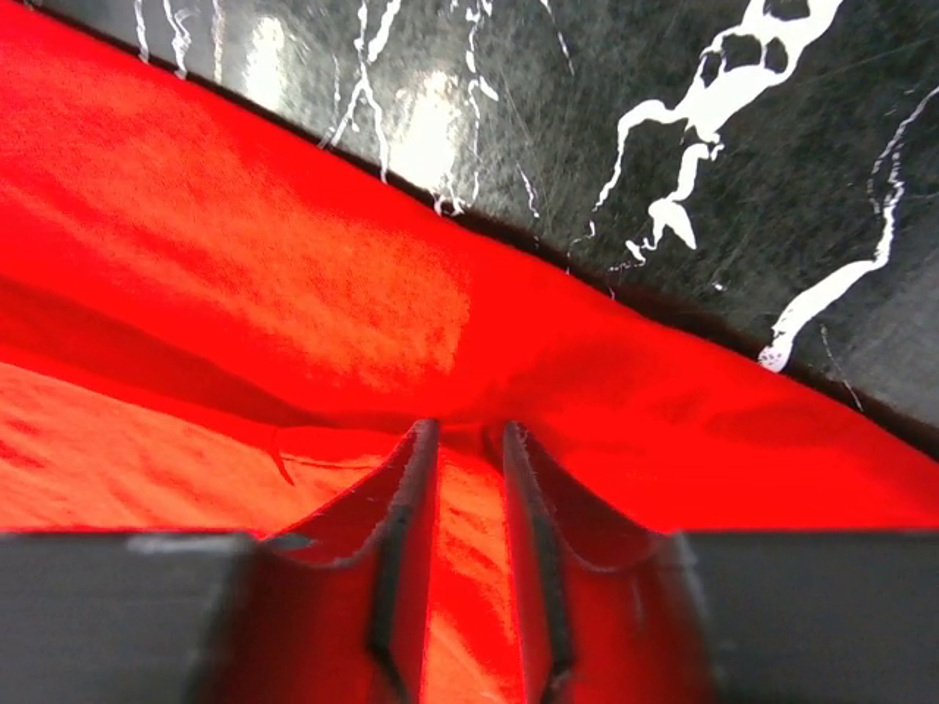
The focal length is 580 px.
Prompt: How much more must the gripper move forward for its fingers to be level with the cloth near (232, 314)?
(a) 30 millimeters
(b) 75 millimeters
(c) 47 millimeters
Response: (c)

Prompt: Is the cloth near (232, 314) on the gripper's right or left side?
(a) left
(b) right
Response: (a)

